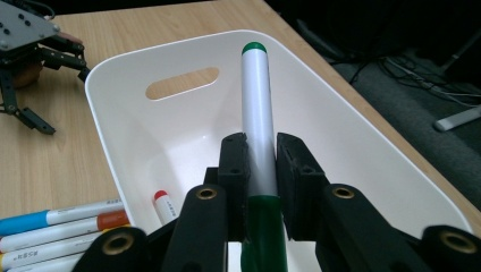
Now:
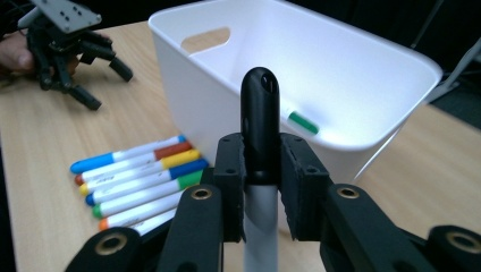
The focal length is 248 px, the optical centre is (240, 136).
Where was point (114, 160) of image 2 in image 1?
[47, 222]
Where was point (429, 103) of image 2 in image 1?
[454, 126]
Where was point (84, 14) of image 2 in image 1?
[34, 24]
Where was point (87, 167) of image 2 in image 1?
[13, 229]
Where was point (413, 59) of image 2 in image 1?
[446, 206]
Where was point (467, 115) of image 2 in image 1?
out of view
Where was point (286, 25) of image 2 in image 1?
[290, 81]
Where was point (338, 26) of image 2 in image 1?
[354, 114]
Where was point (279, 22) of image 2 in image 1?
[283, 73]
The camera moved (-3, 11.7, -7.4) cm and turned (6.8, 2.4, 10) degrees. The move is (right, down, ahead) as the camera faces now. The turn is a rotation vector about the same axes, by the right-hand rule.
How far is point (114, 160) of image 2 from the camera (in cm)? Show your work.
In image 1: (47, 222)
Lens distortion: small
With the camera's turn undone = (47, 222) rotated by (-6.8, -2.4, -10) degrees = (40, 297)
Parallax in y = 297 - 160 = 137 px
Pixels from centre = 297 - 136 = 161 px
Depth = (focal length * move down - pixels from centre * move ahead) / parallax = (248 * 11.7 - 161 * (-7.4)) / 137 = (2901.6 - (-1191.4)) / 137 = 4093 / 137 = 29.9 cm
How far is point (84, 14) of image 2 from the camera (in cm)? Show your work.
In image 1: (34, 24)
Lens distortion: small
With the camera's turn undone = (34, 24) rotated by (-6.8, -2.4, -10) degrees = (10, 92)
Parallax in y = 92 - 14 = 78 px
Pixels from centre = 92 - 136 = -44 px
Depth = (focal length * move down - pixels from centre * move ahead) / parallax = (248 * 11.7 - (-44) * (-7.4)) / 78 = (2901.6 - 325.6) / 78 = 2576 / 78 = 33.0 cm
